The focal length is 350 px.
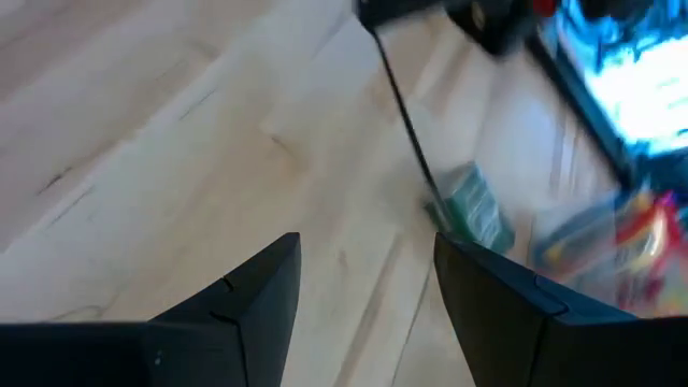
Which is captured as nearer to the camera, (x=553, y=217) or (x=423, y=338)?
(x=423, y=338)

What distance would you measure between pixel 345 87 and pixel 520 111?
29.6cm

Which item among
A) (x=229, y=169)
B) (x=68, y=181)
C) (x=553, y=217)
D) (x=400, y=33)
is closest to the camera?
(x=68, y=181)

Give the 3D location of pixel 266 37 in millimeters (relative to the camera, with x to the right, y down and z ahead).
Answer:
(-53, -109, 244)

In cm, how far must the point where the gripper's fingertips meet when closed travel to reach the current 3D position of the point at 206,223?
11.8

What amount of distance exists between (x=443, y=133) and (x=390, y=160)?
8.6 centimetres

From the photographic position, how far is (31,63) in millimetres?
162

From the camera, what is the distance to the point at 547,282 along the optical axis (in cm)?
7.4

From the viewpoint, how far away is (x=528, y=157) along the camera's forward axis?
17.34 inches

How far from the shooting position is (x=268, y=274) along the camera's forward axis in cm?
7.6

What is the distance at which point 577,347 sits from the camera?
55mm

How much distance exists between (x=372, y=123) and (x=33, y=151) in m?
0.21

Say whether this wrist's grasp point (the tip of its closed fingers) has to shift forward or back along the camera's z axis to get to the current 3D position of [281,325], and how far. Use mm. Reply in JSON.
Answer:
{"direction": "back", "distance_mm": 27}

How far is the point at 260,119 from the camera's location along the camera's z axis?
0.743 feet

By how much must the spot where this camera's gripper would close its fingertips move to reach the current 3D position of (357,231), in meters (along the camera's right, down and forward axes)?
(0.000, 0.010, 0.143)

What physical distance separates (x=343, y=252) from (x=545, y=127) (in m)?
0.41

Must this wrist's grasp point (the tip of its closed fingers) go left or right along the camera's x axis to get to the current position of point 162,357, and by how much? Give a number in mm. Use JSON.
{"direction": "left", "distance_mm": 30}

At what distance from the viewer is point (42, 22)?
0.17 m

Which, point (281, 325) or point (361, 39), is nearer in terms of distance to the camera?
point (281, 325)

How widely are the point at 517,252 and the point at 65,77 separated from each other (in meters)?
0.40

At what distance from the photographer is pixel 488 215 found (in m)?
0.30

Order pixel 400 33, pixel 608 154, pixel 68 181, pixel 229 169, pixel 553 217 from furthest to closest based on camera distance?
pixel 608 154 > pixel 553 217 > pixel 400 33 > pixel 229 169 > pixel 68 181

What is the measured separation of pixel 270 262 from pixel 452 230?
0.763ft

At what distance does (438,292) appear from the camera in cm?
28.6

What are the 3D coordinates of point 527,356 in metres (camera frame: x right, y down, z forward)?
(0.036, 0.032, 0.068)

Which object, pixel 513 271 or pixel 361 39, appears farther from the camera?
pixel 361 39

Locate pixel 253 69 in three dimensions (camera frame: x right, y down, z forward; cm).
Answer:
(-5.9, -8.2, 23.2)
